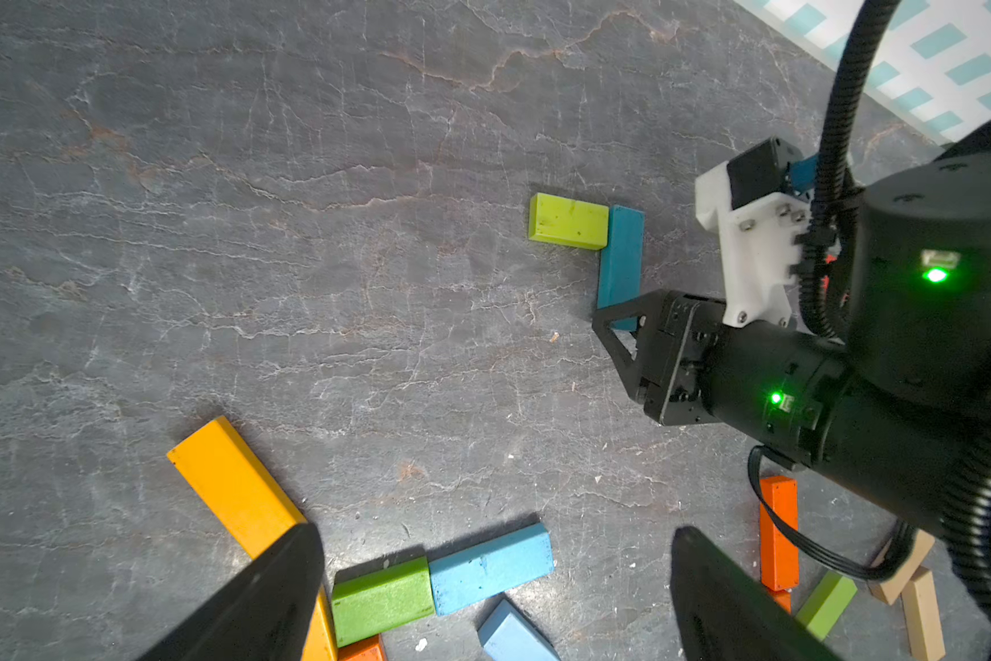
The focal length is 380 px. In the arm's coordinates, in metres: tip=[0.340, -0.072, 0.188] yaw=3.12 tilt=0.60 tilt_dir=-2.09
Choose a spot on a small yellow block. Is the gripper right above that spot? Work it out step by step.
Small yellow block: pixel (565, 222)
Going straight down, the gripper lands at: (413, 422)
Offset right in the image ≈ 0.108 m
Offset up in the image ≈ 0.135 m
Image right, in the arm's axes = (cos(yaw), sin(yaw)) = (cos(3.12), sin(3.12)) = (-1.000, 0.022)
Image up, in the arm's axes = (-sin(yaw), cos(yaw)) = (-0.022, -1.000)
Move = offset right × image right + offset up × image up = 0.108 × (-1.000, 0.022) + 0.135 × (-0.022, -1.000) = (-0.111, -0.133) m
New position = tip + move = (0.340, -0.072) + (-0.111, -0.133) = (0.229, -0.205) m
Length of the move = √((-0.111)² + (-0.133)²) = 0.173 m
Lined up (within 0.02 m)? 0.173 ≥ 0.02, so no
